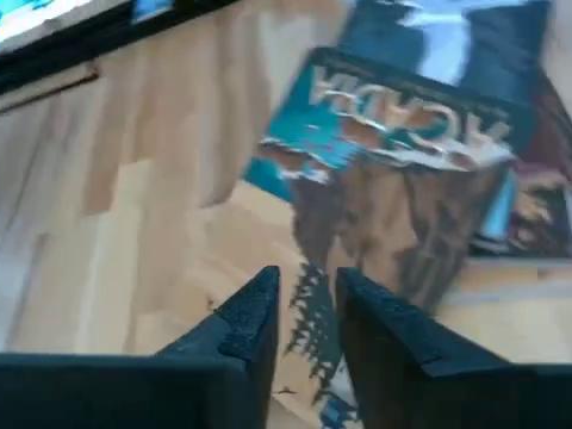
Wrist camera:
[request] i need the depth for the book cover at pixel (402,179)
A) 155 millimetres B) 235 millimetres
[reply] B)
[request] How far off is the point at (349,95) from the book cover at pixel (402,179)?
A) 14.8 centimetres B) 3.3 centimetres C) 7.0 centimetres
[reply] C)
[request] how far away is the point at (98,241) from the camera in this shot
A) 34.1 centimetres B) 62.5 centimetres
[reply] A)
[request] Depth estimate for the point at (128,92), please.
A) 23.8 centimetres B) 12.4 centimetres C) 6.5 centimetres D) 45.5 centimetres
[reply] D)
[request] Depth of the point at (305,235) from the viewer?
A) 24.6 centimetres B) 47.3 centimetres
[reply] A)
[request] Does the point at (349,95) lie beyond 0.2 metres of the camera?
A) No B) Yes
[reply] B)
